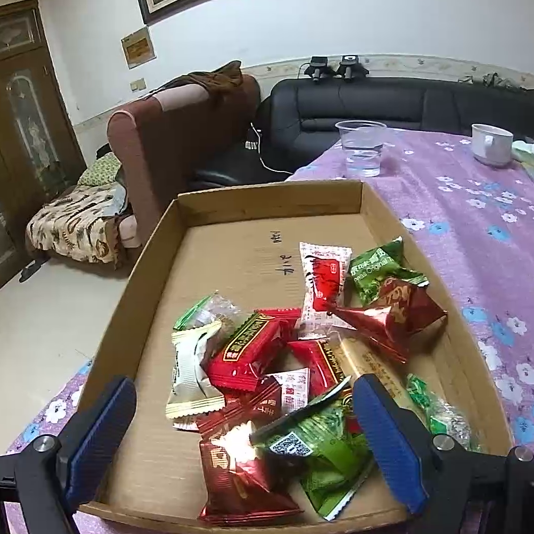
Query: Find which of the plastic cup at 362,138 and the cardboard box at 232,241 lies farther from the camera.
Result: plastic cup
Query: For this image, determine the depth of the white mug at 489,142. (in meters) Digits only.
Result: 0.358
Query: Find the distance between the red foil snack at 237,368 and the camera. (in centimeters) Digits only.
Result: 15.4
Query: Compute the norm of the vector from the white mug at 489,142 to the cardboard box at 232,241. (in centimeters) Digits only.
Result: 46.9
